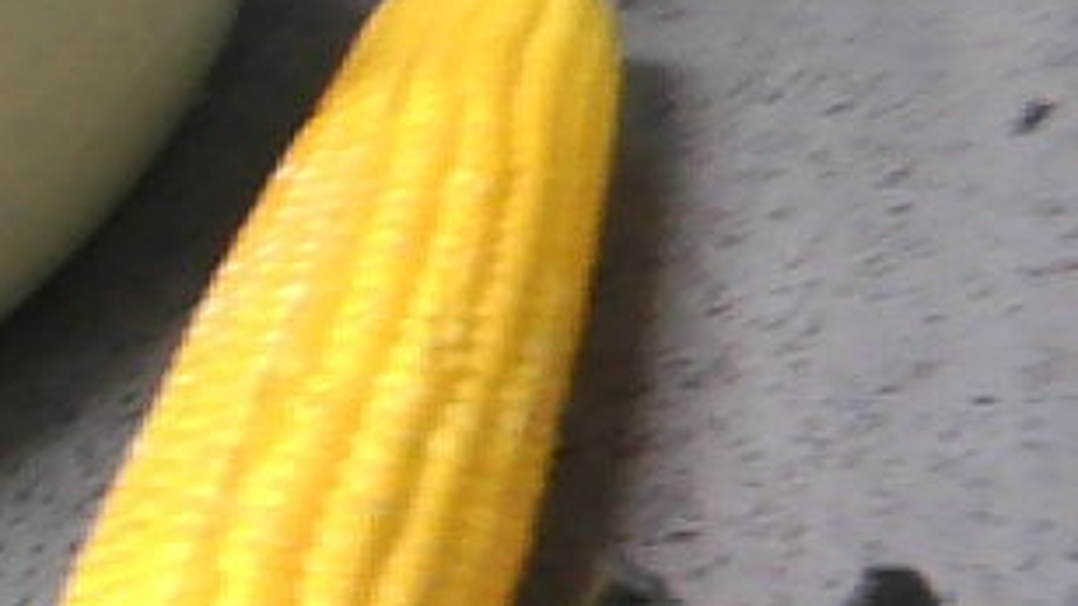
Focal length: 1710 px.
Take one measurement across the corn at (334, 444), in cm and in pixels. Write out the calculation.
Physical size ≈ 5.0 cm
Opposite edges: (164, 378), (533, 522)
Size in the image = sqrt((533 - 164)^2 + (522 - 378)^2) = 396 px
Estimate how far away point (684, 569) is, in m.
0.238
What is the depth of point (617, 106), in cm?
29.7
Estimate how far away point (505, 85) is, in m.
0.249
